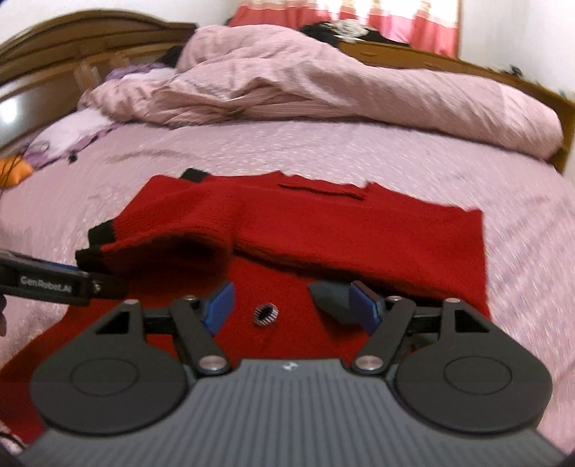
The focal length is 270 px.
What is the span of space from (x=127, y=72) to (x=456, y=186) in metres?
1.61

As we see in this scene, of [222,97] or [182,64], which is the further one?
[182,64]

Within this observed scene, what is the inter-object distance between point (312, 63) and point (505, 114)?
596 mm

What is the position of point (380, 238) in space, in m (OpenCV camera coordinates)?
(0.096, 0.017, 0.280)

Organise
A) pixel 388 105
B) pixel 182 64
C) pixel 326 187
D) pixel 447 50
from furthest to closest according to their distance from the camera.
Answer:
pixel 447 50 > pixel 182 64 > pixel 388 105 > pixel 326 187

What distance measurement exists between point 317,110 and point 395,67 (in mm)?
1818

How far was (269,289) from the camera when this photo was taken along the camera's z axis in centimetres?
23.1

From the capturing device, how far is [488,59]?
1.73 metres

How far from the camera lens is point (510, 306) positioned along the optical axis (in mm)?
199

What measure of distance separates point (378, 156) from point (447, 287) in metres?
0.35

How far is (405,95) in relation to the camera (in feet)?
1.96

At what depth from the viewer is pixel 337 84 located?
2.066 ft

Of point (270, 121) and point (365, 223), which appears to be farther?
point (270, 121)

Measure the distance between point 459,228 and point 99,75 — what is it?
1646 millimetres

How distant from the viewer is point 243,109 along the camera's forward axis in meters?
0.69

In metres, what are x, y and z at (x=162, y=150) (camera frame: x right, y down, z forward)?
(-0.292, -0.163, 0.540)

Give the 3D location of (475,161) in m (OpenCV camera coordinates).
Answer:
(0.425, -0.141, 0.500)

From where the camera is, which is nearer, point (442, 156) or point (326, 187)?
point (326, 187)

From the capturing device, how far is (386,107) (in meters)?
0.63

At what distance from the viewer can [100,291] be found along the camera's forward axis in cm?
15.3

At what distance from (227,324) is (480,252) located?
0.873 feet

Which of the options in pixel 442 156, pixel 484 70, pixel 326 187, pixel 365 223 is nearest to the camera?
pixel 365 223

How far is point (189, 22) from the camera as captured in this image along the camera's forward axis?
5.274ft
